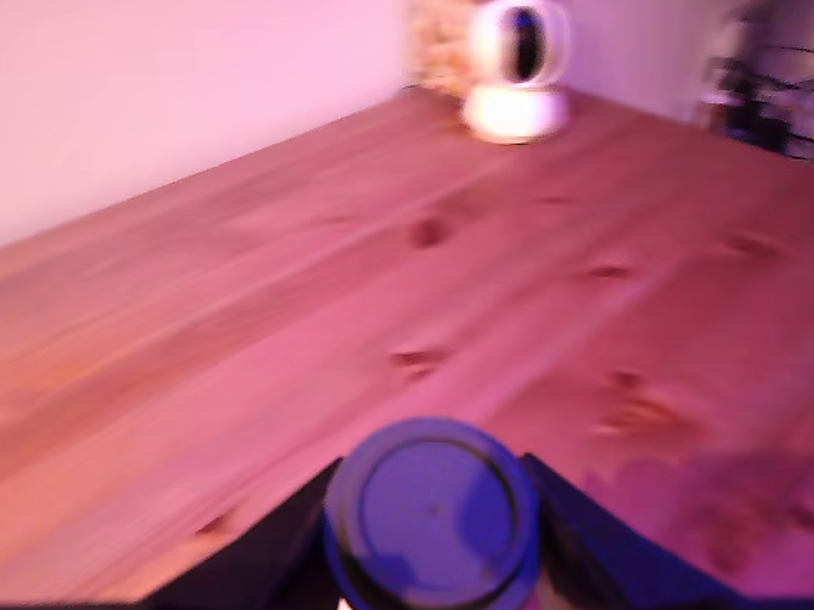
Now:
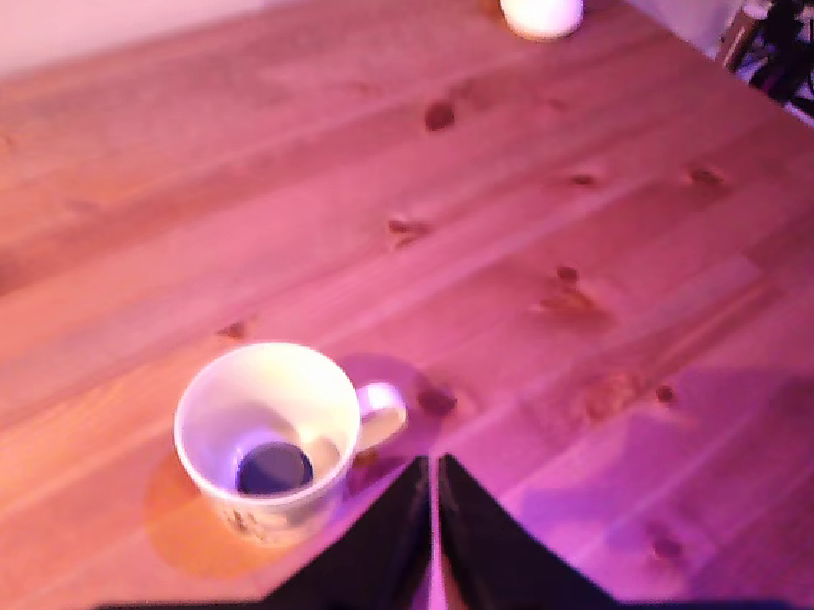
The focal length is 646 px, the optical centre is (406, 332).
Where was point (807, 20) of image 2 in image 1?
[766, 98]
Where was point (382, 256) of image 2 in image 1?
[395, 396]
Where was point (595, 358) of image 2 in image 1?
[697, 481]
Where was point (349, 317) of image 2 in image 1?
hidden
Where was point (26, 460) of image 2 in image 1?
out of view
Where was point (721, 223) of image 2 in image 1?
[786, 290]
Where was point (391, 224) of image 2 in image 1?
[398, 357]
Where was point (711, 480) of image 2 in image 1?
out of view
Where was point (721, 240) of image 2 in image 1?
[794, 309]
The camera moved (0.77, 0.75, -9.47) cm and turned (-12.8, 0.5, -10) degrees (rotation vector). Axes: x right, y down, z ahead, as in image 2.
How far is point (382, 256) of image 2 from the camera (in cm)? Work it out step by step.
Same point in image 1: (395, 396)
Lens distortion: small
Corrected for the turn = (395, 396) rotated by (12.8, -0.5, 10) degrees = (391, 248)
Parallax in x = 391 - 382 = 9 px, too small to triangulate
Estimated depth ≈ 46.4 cm
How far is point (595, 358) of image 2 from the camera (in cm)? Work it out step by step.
Same point in image 1: (697, 481)
Lens distortion: small
Corrected for the turn = (697, 481) rotated by (12.8, -0.5, 10) degrees = (664, 380)
Parallax in x = 664 - 595 = 69 px
Pixels from centre = 664 - 406 = 258 px
Depth = (focal length · move right - pixels from centre · move ahead) / parallax = (646 · 0.77 - 258 · (-9.47)) / 69 = (497.42 - (-2443.26)) / 69 = 2940.68 / 69 = 42.6 cm
